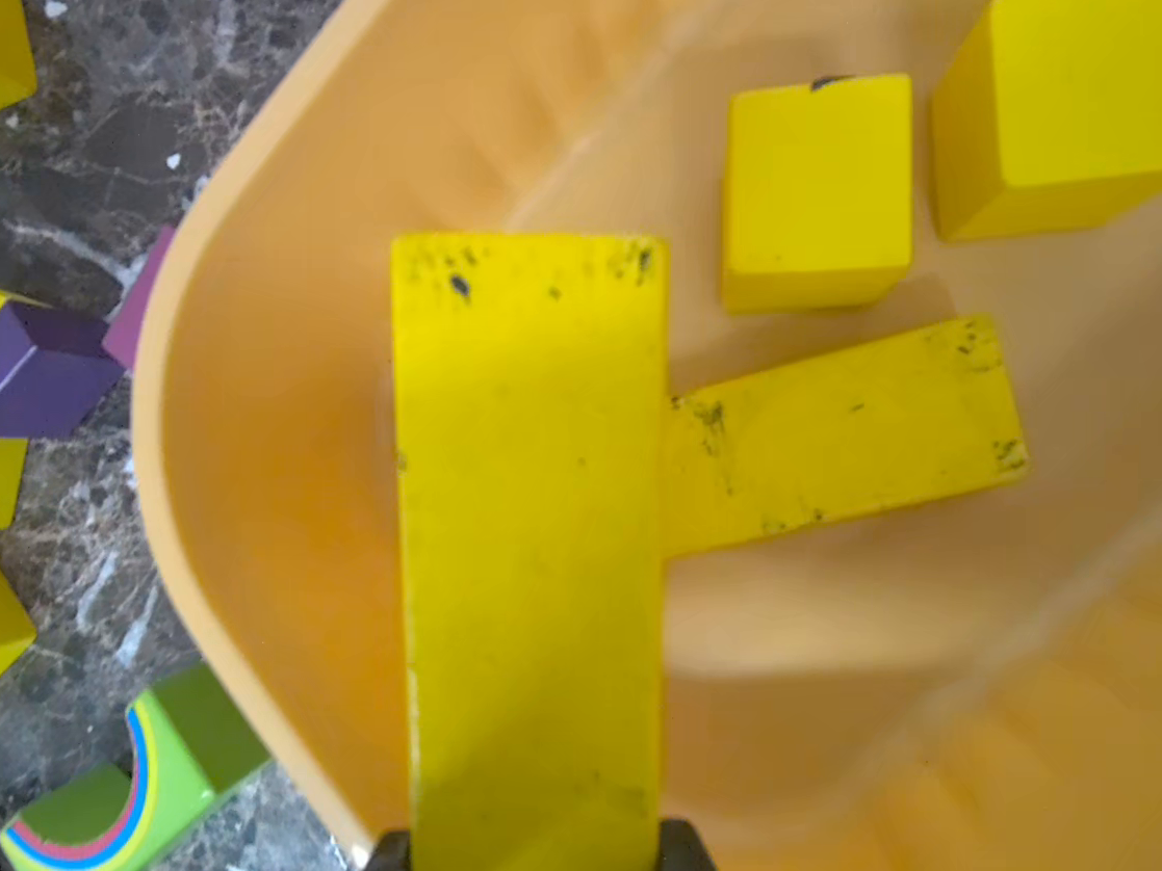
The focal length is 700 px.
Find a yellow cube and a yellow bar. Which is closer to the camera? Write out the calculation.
Yellow cube: at (1070, 108), depth ~ 11.1 cm
Yellow bar: at (530, 320), depth ~ 7.3 cm
Compare the depths: 7.3 < 11.1
Answer: yellow bar
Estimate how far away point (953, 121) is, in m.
0.130
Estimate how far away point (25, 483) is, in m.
0.200
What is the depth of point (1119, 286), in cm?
13.5
